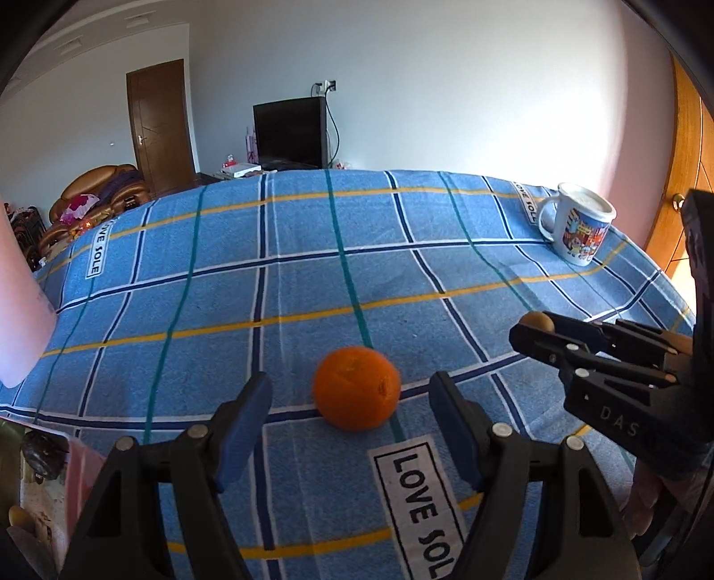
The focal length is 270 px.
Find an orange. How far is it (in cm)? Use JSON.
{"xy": [358, 385], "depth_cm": 12.7}
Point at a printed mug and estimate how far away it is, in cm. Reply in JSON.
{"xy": [576, 214], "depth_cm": 24.6}
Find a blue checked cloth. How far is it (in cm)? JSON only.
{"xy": [219, 283], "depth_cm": 23.3}
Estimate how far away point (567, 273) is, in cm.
26.8
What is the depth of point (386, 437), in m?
0.136
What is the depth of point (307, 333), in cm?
19.2
